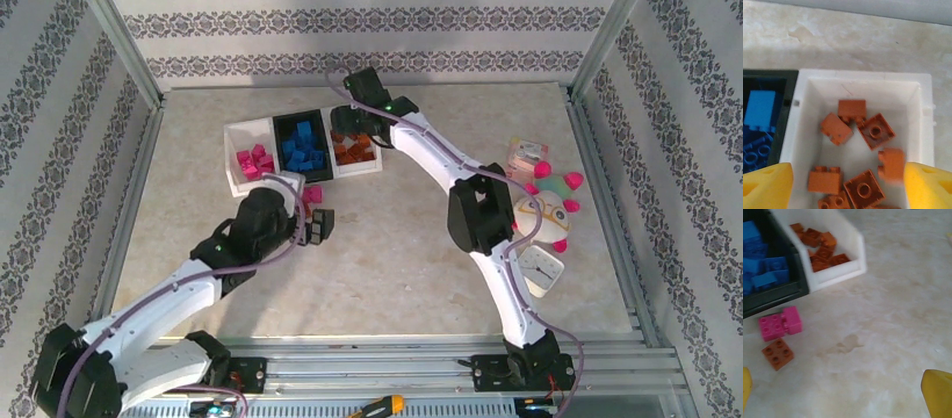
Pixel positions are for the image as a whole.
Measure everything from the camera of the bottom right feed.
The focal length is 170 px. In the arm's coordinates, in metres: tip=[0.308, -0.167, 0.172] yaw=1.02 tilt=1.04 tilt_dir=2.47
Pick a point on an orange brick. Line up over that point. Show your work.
Orange brick: at (778, 353)
Spot straight below the gripper: (811, 404)
Error right in the picture ≈ -0.052 m
Error up in the picture ≈ 0.060 m
Picture right, in the arm's axes = (cos(yaw), sin(yaw)) = (cos(1.02), sin(1.02)) = (0.523, 0.852)
Picture up, in the arm's axes = (-sin(yaw), cos(yaw)) = (-0.852, 0.523)
Move = error right × picture right + error up × picture up = -0.052 × (0.523, 0.852) + 0.060 × (-0.852, 0.523) = (-0.078, -0.013) m
Goal = tip + move = (0.308, -0.167) + (-0.078, -0.013) = (0.230, -0.180) m
Length of the move = √((-0.078)² + (-0.013)²) = 0.079 m
Lined up to begin with (within 0.02 m)? 0.079 ≥ 0.02, so no
